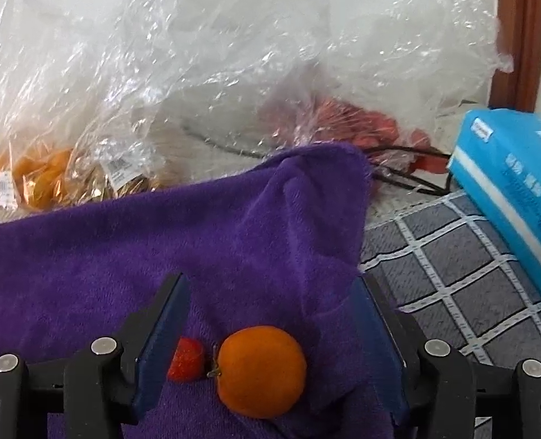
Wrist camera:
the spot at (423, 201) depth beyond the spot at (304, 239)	53 millimetres
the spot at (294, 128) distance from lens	267 millimetres
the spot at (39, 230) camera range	229 millimetres
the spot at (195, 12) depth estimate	181 millimetres
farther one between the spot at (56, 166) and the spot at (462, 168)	the spot at (56, 166)
